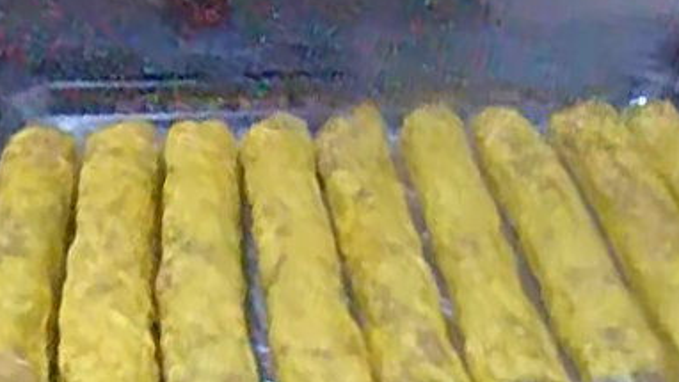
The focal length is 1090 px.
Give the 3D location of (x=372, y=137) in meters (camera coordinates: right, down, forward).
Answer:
(0.018, -0.029, 0.585)

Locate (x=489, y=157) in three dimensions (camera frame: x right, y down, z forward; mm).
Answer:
(82, -19, 592)

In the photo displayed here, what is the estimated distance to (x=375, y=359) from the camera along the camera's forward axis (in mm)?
450

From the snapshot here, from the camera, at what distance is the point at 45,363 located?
17.37 inches

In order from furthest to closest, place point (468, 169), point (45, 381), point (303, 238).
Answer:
point (468, 169) → point (303, 238) → point (45, 381)

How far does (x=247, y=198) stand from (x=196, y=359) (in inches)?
4.96

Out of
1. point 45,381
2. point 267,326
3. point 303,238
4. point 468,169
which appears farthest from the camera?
point 468,169

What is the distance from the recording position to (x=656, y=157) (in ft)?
1.825

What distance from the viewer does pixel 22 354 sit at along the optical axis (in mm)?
445

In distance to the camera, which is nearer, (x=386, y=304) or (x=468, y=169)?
(x=386, y=304)

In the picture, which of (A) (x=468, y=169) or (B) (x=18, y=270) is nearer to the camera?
(B) (x=18, y=270)

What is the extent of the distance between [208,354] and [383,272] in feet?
0.325

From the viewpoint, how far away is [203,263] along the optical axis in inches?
19.88

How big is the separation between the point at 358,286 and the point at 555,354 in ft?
0.323

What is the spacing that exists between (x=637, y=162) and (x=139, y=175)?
25.7 cm

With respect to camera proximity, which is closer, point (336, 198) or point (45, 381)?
point (45, 381)

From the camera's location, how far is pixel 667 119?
571mm

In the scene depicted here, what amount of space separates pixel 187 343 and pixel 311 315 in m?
0.056

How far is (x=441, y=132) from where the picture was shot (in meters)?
0.593

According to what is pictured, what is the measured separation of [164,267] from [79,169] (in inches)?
3.60

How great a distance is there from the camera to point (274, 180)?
0.569 meters

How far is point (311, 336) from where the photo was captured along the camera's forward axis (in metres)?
0.465

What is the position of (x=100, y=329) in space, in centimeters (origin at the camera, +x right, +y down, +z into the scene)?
(-10.1, 5.9, 46.9)
